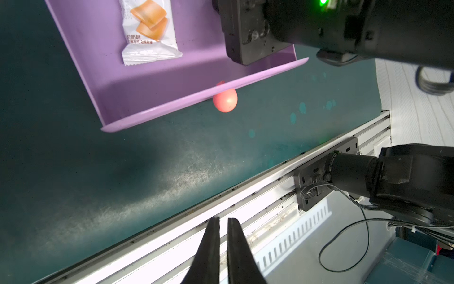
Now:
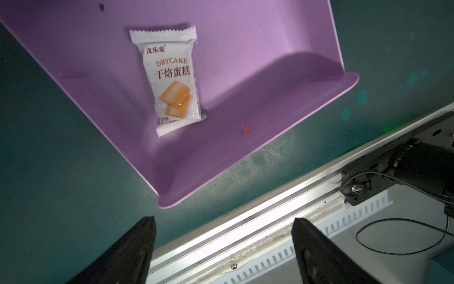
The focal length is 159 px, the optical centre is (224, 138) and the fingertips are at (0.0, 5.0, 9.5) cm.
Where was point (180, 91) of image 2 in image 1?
[155, 12]
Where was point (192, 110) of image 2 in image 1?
[169, 36]
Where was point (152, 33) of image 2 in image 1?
out of view
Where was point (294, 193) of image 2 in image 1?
[255, 192]
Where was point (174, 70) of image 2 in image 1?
out of view
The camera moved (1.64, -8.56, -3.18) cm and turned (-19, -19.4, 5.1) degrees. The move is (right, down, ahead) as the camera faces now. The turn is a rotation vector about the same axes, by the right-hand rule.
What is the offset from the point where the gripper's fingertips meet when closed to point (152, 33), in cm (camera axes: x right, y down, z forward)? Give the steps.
Same point in image 1: out of view, so can't triangulate
Depth by eye ≈ 13.3 cm
Right of the camera ≈ -6.0 cm
Down from the camera ≈ -8.3 cm
Offset = (right, down, depth) - fingertips = (-6.0, -8.3, 13.3) - (0.0, 5.0, 9.5) = (-6.0, -13.3, 3.8) cm
Between the fingers? no
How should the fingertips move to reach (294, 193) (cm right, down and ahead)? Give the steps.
Same point in image 1: (255, 192)
Lens distortion: small
Corrected for the turn = (255, 192) rotated by (19, 19.4, -5.1) degrees = (317, 135)
Disparity in y = 135 - 193 = -58 px
Pixels from centre = 135 - 138 = -3 px
Depth = (focal length · move down - pixels from centre · move ahead) / disparity = (159 · (-8.56) - (-3) · (-3.18)) / (-58) = (-1361.04 - 9.54) / (-58) = -1370.58 / (-58) = 23.6 cm
Right of the camera ≈ 10.4 cm
Down from the camera ≈ 7.5 cm
Offset = (right, down, depth) - fingertips = (10.4, 7.5, 23.6) - (0.0, 5.0, 9.5) = (10.4, 2.5, 14.1) cm
Between the fingers? no
